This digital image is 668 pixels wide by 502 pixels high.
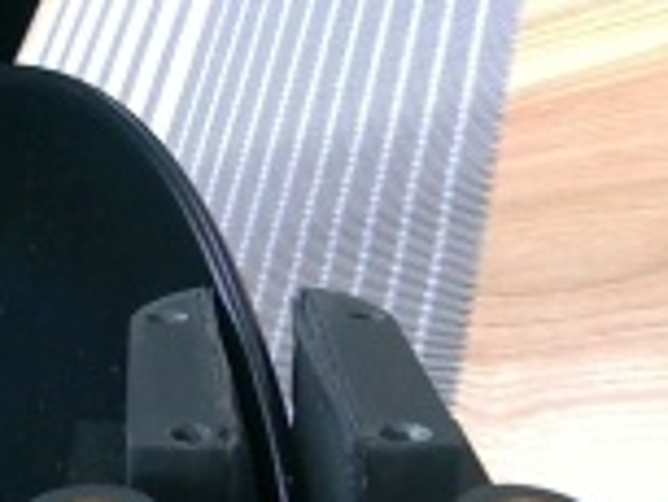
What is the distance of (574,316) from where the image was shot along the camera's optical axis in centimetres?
23.7

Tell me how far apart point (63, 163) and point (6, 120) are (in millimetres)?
20

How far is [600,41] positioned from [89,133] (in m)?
0.166

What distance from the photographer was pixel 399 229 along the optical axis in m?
0.284

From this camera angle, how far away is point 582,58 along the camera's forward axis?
27.6 centimetres

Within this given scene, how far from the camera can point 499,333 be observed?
246 mm

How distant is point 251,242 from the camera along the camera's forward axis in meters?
0.321

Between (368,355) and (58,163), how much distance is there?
0.095m

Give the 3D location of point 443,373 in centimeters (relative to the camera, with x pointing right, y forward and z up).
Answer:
(2.7, 24.9, -3.2)

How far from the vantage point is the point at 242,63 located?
379mm

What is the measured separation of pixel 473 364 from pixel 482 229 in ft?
0.132

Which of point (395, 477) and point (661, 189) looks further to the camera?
point (661, 189)

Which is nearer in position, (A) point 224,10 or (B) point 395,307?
(B) point 395,307

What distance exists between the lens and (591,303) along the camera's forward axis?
0.236m

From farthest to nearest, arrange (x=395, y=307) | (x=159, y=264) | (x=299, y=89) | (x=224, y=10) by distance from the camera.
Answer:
(x=224, y=10) → (x=299, y=89) → (x=395, y=307) → (x=159, y=264)

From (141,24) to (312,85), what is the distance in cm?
14.3

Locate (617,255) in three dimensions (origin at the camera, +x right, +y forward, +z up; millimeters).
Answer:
(66, 239, -2)

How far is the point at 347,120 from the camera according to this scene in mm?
322

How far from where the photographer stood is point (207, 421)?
0.077 metres

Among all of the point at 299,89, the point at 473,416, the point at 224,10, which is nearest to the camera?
the point at 473,416

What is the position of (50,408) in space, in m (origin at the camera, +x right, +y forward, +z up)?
(-0.051, 0.163, -0.028)

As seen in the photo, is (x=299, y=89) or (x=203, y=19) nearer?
(x=299, y=89)

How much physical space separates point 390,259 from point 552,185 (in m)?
0.049
